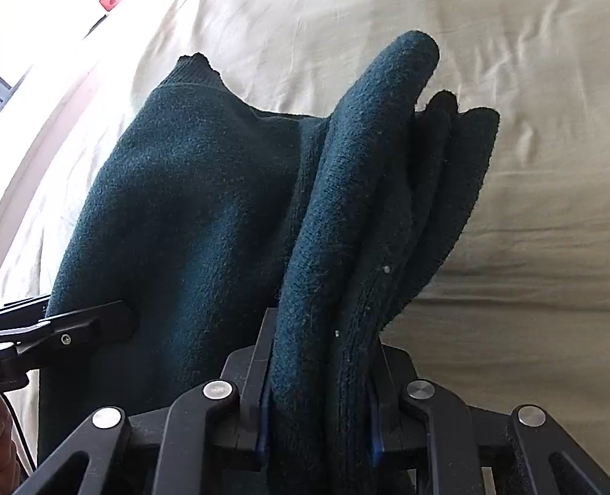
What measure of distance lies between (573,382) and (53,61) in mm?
2893

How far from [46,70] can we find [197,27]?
7.074ft

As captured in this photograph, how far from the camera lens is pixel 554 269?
7.22 inches

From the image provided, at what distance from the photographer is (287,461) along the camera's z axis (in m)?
0.076

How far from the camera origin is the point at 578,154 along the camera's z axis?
0.201 metres

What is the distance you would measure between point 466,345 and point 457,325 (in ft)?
0.044

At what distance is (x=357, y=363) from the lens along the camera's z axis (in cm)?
8.2

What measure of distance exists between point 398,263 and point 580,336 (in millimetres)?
159

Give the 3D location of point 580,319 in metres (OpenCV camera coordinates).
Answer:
(0.158, 0.044, 0.165)

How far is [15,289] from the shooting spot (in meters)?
0.485

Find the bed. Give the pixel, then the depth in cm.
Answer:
[597,138], 19.7 cm

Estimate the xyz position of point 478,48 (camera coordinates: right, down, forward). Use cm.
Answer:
(16.1, -18.4, 27.8)

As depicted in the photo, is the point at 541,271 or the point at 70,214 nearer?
the point at 541,271

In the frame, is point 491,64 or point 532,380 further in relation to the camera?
point 491,64

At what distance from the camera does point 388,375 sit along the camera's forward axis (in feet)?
0.276

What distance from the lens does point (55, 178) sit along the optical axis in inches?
22.43

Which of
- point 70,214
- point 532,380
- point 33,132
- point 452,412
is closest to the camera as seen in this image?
point 452,412

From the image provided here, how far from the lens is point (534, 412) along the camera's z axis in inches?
2.47
